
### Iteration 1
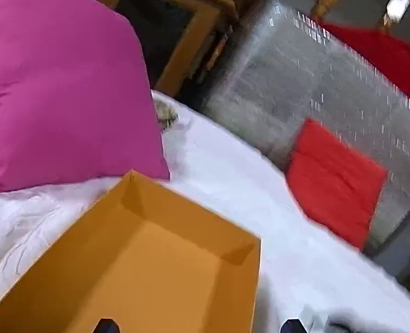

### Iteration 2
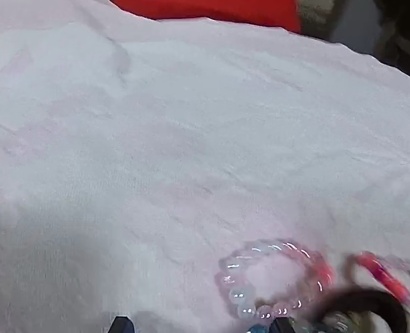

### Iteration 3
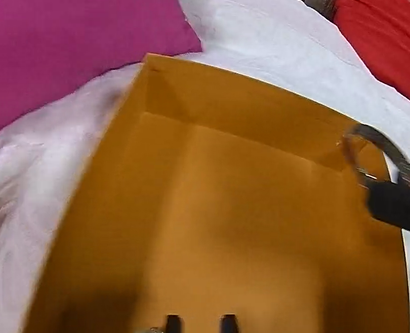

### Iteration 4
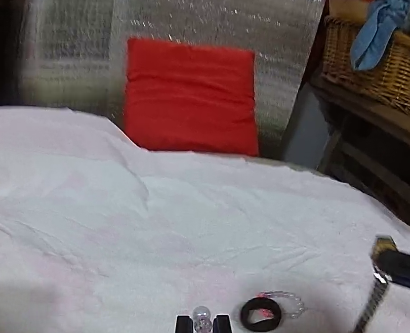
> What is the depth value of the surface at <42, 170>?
Roughly 0.527 metres
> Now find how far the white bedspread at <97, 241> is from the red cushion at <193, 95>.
Roughly 0.605 metres
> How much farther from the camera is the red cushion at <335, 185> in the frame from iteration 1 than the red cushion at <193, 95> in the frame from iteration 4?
0.154 metres
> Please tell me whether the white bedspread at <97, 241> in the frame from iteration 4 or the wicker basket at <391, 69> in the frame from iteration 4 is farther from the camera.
The wicker basket
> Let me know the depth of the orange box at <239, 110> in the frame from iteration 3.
Roughly 0.265 metres
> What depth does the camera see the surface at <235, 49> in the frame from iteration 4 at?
Roughly 1.021 metres
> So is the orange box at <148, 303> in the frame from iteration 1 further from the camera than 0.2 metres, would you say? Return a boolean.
True
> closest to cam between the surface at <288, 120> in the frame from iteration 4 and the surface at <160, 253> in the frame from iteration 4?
The surface at <160, 253> in the frame from iteration 4
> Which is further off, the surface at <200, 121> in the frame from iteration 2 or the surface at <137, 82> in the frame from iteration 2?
The surface at <137, 82> in the frame from iteration 2
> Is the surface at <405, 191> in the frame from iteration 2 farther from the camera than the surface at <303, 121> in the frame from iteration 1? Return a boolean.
False
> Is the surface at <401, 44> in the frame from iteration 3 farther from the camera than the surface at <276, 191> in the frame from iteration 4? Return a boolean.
True
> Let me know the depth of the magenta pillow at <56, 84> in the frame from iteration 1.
Roughly 0.383 metres
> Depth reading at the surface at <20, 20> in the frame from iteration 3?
Roughly 0.201 metres
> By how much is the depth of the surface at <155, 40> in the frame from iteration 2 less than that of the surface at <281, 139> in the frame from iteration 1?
0.883 metres
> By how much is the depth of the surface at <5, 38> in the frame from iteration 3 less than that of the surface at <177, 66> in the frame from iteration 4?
0.730 metres
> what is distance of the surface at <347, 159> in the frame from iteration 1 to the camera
Roughly 1.117 metres
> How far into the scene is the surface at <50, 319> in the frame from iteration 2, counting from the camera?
Roughly 0.109 metres
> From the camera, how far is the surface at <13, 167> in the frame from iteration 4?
Roughly 0.514 metres
